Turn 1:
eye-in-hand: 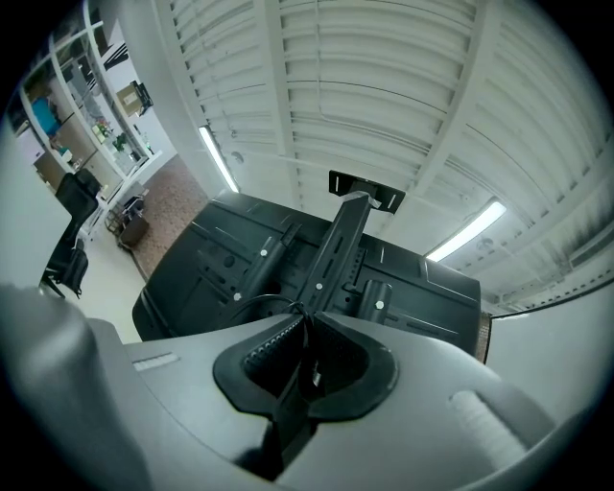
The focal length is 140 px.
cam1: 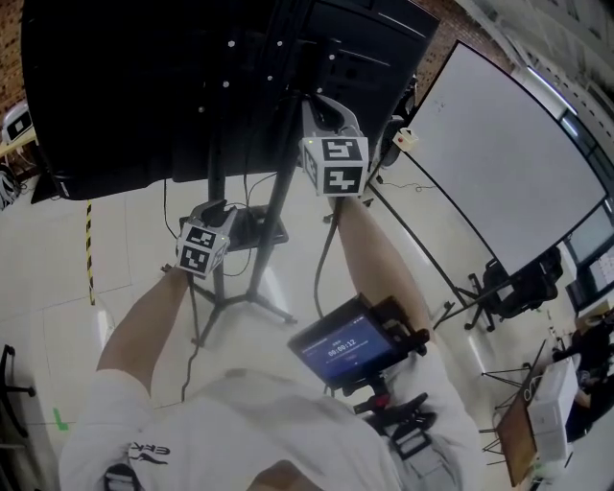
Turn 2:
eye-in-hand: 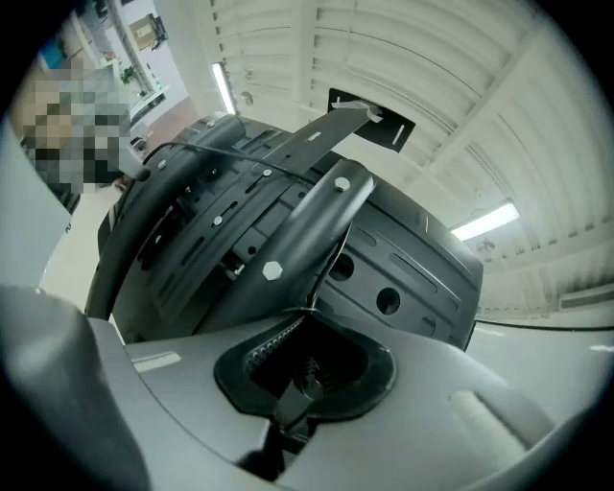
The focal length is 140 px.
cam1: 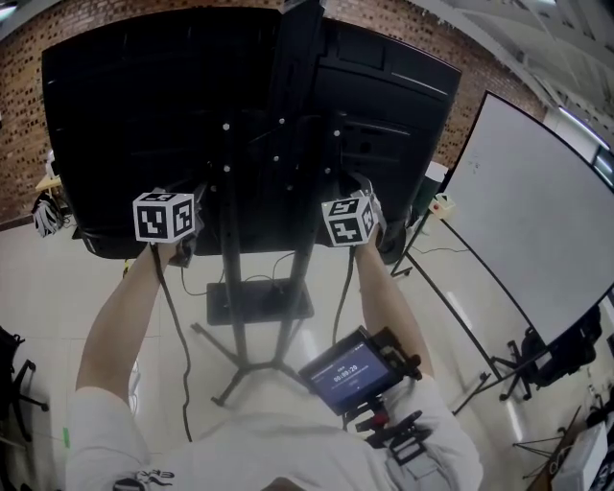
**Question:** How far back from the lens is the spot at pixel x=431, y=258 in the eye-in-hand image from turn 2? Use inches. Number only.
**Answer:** 9.8

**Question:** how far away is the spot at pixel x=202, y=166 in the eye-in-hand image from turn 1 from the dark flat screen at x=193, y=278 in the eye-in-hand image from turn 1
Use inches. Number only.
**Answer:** 128.0

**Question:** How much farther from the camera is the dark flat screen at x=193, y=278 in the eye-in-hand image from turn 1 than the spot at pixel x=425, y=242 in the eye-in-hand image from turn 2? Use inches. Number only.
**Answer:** 4.9

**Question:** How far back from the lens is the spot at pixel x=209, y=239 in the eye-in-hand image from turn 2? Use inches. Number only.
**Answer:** 6.0

